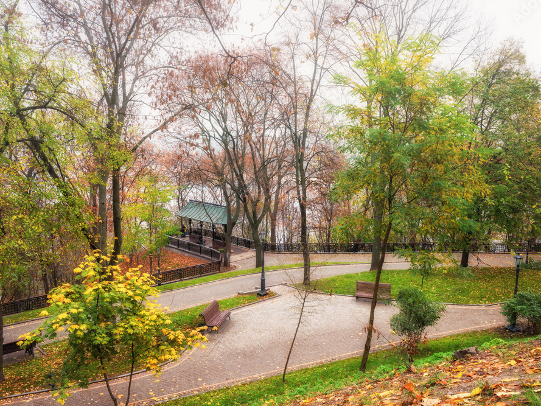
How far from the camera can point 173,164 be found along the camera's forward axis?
82.6ft

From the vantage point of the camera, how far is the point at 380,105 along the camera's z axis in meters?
9.40

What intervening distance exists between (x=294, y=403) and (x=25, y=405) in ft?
23.7

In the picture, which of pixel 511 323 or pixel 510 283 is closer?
pixel 511 323

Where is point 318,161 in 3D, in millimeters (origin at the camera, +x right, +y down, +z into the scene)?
(3360, -2873, 21207)

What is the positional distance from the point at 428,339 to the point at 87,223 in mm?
12777

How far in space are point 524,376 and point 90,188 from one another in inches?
696

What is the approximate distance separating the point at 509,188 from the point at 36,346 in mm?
22830

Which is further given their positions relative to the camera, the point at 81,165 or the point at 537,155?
the point at 81,165

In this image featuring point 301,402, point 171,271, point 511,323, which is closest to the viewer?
point 301,402

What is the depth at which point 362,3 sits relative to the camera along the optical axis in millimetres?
4861

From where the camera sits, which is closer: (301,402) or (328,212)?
(301,402)

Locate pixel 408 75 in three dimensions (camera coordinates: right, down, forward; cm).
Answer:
(391, -363, 856)

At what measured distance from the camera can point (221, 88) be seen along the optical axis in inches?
679

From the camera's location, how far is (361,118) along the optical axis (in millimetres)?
9452

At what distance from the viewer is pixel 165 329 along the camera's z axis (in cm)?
666

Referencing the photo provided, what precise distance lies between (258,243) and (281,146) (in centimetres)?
753

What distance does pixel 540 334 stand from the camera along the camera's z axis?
9882 mm

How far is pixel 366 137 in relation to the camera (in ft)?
30.3

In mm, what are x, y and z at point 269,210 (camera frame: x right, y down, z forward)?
(-28, 809, 31278)

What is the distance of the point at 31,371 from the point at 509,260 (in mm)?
29624

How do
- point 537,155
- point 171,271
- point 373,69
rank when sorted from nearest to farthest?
1. point 373,69
2. point 537,155
3. point 171,271

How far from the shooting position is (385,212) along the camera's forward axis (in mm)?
9298
